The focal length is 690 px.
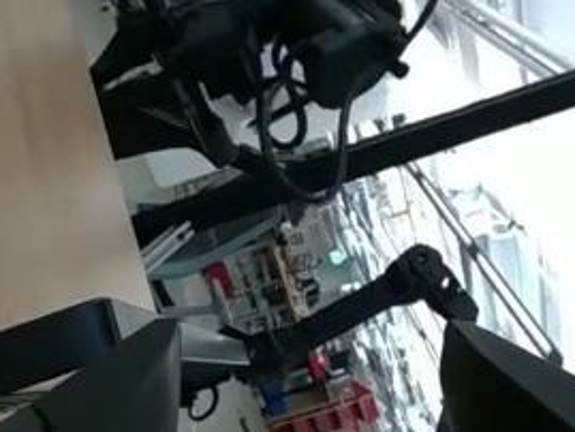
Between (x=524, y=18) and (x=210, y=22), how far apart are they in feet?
12.295

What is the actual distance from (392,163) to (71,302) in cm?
60.4

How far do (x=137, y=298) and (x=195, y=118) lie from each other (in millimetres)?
277

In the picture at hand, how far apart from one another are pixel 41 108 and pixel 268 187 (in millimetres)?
558

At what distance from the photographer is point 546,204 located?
4.005 meters

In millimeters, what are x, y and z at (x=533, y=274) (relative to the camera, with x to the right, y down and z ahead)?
(1501, 362, 4292)

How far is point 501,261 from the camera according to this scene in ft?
14.589

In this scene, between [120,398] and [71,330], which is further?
[71,330]

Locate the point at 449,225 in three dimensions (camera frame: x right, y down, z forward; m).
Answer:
(1.059, 0.065, 4.591)

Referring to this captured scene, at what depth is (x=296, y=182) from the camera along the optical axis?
78.9 centimetres

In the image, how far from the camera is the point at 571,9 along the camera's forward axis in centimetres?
356.8

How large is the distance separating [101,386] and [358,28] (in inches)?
19.95

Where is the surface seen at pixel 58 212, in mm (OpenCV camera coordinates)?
(-75, -1, 223)

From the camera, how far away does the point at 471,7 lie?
4.257 metres

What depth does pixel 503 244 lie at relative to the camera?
173.92 inches

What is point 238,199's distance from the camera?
0.812 metres

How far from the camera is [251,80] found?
546 mm

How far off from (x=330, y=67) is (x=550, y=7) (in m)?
3.585

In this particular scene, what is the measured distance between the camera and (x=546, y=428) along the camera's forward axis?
7.4 cm
